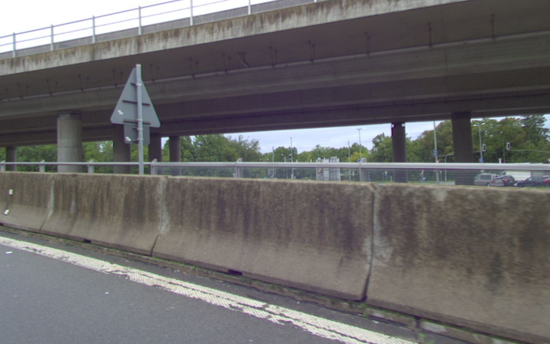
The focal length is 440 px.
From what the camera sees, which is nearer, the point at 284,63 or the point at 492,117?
the point at 284,63

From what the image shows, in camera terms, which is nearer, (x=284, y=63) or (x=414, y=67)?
(x=414, y=67)

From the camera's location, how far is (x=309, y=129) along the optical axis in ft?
134

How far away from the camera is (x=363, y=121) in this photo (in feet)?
104

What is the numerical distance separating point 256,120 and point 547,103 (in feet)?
62.5

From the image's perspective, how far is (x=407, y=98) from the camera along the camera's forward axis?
892 inches

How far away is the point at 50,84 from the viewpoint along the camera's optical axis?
2012 cm

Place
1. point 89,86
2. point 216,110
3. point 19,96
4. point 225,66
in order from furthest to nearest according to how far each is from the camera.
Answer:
point 216,110 > point 19,96 > point 89,86 > point 225,66

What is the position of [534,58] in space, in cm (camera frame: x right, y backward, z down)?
(841, -1408, -358)

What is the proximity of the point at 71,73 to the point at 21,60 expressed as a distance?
2.18 meters

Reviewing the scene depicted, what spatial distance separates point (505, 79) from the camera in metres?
20.9

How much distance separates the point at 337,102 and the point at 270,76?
297 inches

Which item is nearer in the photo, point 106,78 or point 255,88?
point 255,88

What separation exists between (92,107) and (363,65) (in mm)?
13596

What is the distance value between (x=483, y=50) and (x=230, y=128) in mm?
23633

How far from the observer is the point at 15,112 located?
76.9ft

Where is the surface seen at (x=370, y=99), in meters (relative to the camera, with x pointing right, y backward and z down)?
(5.15, -23.39, -3.78)

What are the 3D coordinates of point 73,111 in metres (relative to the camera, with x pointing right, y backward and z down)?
(-10.31, -21.97, -3.04)

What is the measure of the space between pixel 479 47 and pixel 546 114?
23.3 metres

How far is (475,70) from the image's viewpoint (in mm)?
15110

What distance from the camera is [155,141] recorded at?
3896cm

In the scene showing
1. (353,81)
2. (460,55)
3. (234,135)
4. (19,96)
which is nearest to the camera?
(460,55)

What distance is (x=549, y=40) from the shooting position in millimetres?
13730
